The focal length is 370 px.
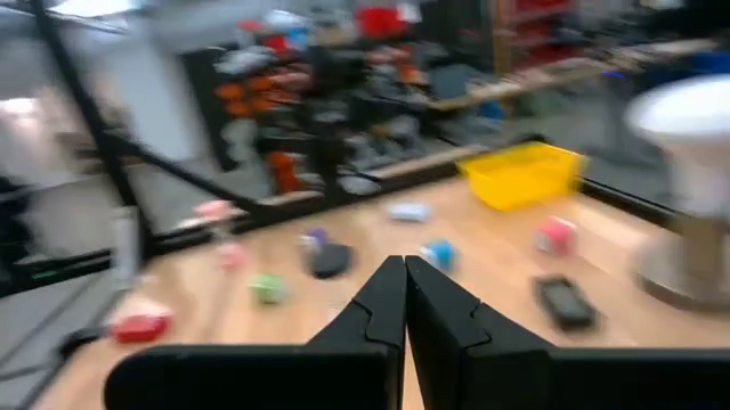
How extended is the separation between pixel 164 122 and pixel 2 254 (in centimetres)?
354.8

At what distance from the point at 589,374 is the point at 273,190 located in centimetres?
285.0

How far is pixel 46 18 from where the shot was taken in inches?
22.92

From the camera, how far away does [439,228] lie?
1.840ft

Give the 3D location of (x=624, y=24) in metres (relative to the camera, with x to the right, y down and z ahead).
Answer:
(2.546, -1.804, 3.613)

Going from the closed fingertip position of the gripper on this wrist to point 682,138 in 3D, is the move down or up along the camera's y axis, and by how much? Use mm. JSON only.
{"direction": "up", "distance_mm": 68}

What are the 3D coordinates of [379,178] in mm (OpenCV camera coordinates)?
(26, -61, 789)

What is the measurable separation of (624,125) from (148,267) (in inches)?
122.40

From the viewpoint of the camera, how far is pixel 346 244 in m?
0.580

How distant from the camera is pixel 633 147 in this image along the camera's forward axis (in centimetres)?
288.5

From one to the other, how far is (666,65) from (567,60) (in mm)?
649

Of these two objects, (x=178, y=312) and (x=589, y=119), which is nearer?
(x=178, y=312)

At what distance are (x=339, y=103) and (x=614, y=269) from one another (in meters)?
0.419

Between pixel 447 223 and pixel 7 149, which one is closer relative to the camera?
pixel 447 223

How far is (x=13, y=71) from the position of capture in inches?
97.47

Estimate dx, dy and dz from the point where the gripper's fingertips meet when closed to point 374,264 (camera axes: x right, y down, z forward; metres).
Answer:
(0.000, 0.060, 0.393)

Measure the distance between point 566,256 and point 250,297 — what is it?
0.397m

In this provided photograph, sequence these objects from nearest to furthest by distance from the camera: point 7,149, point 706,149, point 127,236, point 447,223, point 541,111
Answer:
1. point 706,149
2. point 447,223
3. point 127,236
4. point 7,149
5. point 541,111

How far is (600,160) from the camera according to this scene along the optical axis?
280.0 centimetres

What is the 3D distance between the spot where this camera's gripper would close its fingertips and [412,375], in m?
0.246

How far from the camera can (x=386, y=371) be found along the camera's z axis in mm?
35

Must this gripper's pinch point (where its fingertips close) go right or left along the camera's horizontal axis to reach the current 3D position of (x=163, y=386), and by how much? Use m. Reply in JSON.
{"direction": "left", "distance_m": 0.030}

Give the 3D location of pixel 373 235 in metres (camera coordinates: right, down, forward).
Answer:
(0.011, 0.045, 0.589)

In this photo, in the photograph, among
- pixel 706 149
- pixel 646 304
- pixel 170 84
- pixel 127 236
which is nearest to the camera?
pixel 706 149

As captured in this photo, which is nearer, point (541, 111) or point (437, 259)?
point (437, 259)

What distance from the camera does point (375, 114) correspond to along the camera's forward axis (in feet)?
1.793

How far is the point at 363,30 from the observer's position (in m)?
2.225
